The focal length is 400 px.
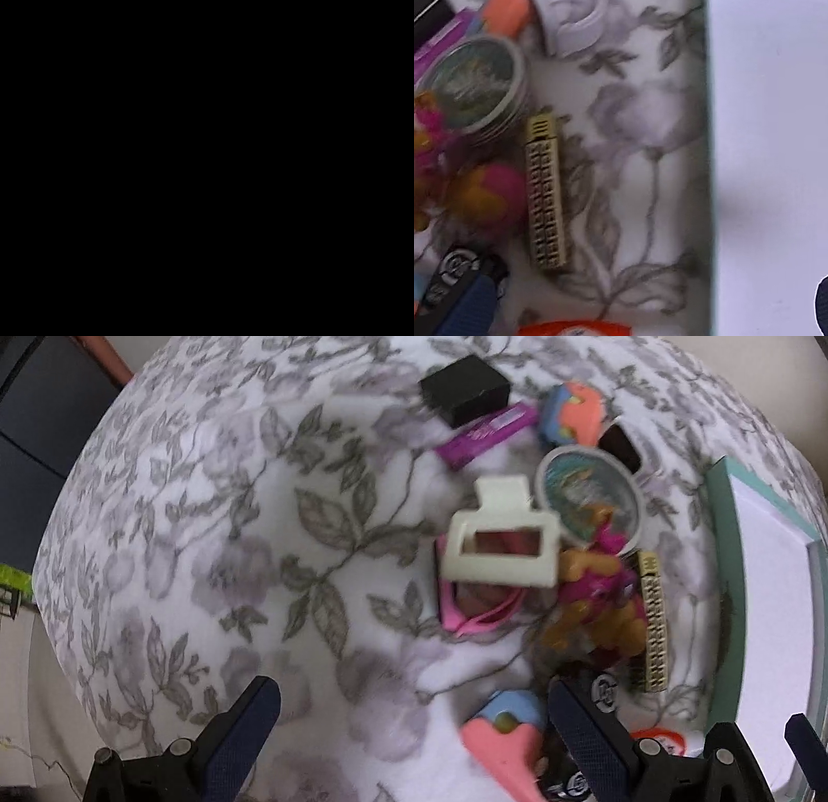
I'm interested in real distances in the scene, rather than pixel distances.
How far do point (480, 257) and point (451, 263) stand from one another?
0.046 ft

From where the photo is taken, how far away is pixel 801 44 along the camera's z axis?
21.4 cm

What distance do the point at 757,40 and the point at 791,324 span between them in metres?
0.162

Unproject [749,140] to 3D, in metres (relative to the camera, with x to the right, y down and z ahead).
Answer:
(0.066, -0.014, 0.197)

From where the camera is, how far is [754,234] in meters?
0.179

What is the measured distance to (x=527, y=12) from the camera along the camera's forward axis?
243mm

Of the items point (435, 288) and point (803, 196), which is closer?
point (435, 288)

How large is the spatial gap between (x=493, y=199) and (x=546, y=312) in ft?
0.200

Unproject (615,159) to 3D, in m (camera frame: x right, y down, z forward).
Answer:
(-0.003, -0.004, 0.207)

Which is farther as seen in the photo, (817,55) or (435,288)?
(817,55)

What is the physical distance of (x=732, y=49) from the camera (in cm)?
22.0

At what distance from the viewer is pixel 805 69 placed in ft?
0.682

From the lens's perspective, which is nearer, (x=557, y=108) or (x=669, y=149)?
(x=669, y=149)

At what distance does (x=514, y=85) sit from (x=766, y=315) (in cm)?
16.8

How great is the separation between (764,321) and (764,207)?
0.055 meters

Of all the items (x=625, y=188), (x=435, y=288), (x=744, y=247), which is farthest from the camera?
(x=625, y=188)

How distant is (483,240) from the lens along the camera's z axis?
20.1 centimetres

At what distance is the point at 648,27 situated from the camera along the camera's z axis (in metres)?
0.238

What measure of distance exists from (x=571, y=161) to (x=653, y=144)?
1.74 inches

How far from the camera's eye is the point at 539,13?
21.7 cm

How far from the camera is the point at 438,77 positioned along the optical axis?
8.32 inches

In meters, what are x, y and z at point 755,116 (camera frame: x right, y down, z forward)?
(0.072, -0.028, 0.202)

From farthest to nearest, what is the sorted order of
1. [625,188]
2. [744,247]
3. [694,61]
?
1. [694,61]
2. [625,188]
3. [744,247]
